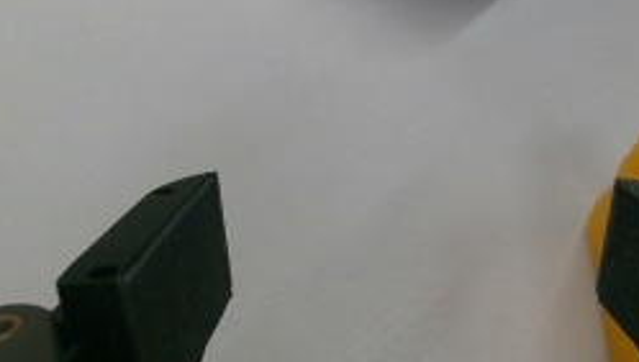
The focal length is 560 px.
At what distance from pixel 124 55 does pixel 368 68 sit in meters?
0.111

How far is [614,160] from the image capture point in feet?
0.689

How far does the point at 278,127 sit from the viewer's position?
0.237 m

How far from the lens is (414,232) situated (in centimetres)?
20.6

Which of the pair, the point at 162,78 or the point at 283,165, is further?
the point at 162,78

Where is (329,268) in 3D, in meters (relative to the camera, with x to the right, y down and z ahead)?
(0.004, 0.032, 0.203)

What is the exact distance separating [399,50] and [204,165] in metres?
0.098

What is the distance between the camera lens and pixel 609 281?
98mm

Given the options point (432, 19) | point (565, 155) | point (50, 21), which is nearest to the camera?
point (565, 155)

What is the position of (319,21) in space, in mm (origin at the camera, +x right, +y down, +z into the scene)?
(1, -72, 263)

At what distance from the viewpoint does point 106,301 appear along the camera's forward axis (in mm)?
74

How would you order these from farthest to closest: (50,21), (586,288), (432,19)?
(50,21)
(432,19)
(586,288)

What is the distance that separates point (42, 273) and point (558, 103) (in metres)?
0.213

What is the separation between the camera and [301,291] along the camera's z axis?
200 mm

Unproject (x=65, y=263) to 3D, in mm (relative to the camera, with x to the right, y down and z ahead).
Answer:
(-94, 31, 217)

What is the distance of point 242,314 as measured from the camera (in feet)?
0.651

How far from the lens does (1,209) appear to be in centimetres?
23.3

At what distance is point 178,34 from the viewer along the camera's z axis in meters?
0.269

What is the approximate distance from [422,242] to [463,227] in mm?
17

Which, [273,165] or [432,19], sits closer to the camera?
[273,165]

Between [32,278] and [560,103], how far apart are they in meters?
0.218

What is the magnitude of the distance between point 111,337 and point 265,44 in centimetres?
20.2
